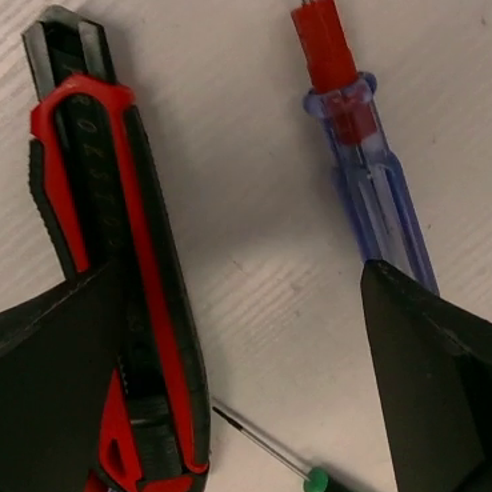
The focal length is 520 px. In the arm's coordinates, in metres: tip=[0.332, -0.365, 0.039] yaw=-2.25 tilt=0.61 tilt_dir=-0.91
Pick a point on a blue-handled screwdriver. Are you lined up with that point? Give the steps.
Blue-handled screwdriver: at (355, 150)
Spot straight below the gripper: (240, 254)
Error right in the picture ≈ 0.030 m
Error up in the picture ≈ 0.034 m
Picture right, in the arm's axes = (cos(yaw), sin(yaw)) = (cos(-2.25), sin(-2.25)) = (-0.628, -0.778)
Picture up, in the arm's axes = (-sin(yaw), cos(yaw)) = (0.778, -0.628)
Move = error right * picture right + error up * picture up = 0.030 * (-0.628, -0.778) + 0.034 * (0.778, -0.628) = (0.008, -0.045) m
New position = tip + move = (0.332, -0.365) + (0.008, -0.045) = (0.340, -0.410) m
Length of the move = sqrt(0.008^2 + (-0.045)^2) = 0.046 m
Lined up (within 0.02 m)? 0.046 >= 0.02, so no
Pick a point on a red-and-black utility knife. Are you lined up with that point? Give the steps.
Red-and-black utility knife: at (139, 232)
Spot straight below the gripper: (240, 254)
Error right in the picture ≈ -0.028 m
Error up in the picture ≈ 0.013 m
Picture right, in the arm's axes = (cos(yaw), sin(yaw)) = (cos(-2.25), sin(-2.25)) = (-0.628, -0.778)
Picture up, in the arm's axes = (-sin(yaw), cos(yaw)) = (0.778, -0.628)
Move = error right * picture right + error up * picture up = -0.028 * (-0.628, -0.778) + 0.013 * (0.778, -0.628) = (0.028, 0.014) m
New position = tip + move = (0.332, -0.365) + (0.028, 0.014) = (0.360, -0.351) m
Length of the move = sqrt(0.028^2 + 0.014^2) = 0.031 m
Lined up (within 0.02 m)? 0.031 >= 0.02, so no
